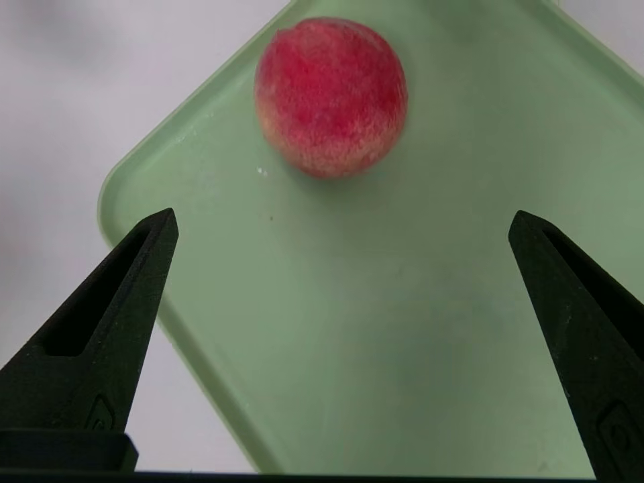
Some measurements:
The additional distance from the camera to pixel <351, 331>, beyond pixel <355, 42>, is 0.053 m.
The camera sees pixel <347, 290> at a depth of 0.235 m.
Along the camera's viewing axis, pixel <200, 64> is 0.273 m out.
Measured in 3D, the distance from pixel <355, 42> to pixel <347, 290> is 0.121 m.
